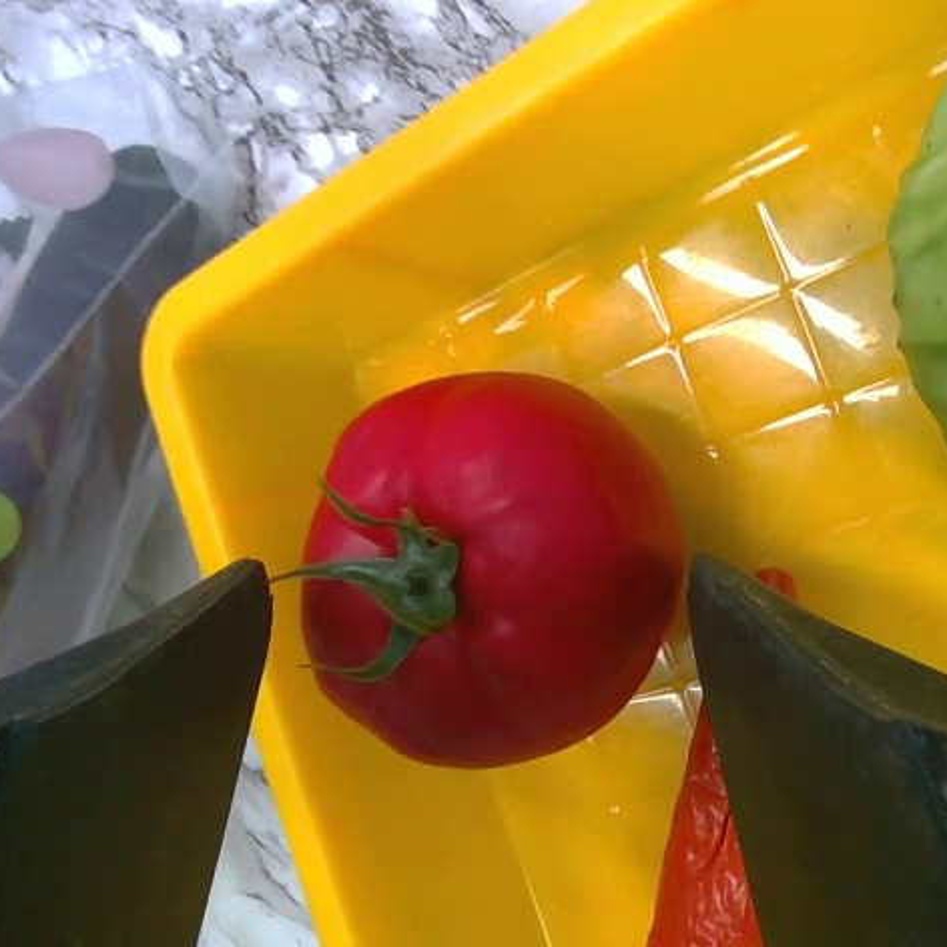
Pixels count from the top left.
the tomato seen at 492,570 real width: 6.9 cm
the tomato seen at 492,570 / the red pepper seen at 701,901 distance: 8.6 cm
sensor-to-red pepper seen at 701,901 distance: 15.8 cm
